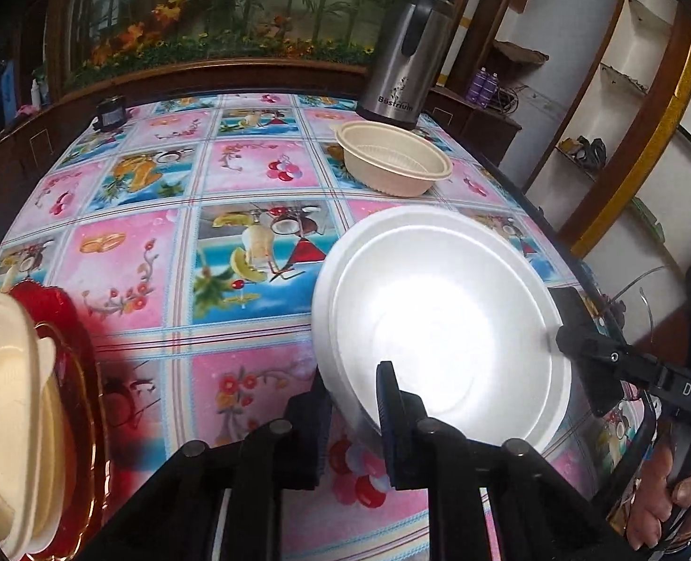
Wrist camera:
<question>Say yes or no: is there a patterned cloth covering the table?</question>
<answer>Yes, the table is covered with a colorful patterned cloth.</answer>
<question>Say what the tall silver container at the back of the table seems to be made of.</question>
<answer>It seems to be made of stainless steel with a dark plastic handle.</answer>
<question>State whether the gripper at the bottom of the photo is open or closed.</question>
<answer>Partly open</answer>
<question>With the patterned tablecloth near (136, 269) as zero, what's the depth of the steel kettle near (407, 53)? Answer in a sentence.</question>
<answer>Compared with the patterned tablecloth near (136, 269), the steel kettle near (407, 53) is farther from the lens by 17.8 centimeters.</answer>
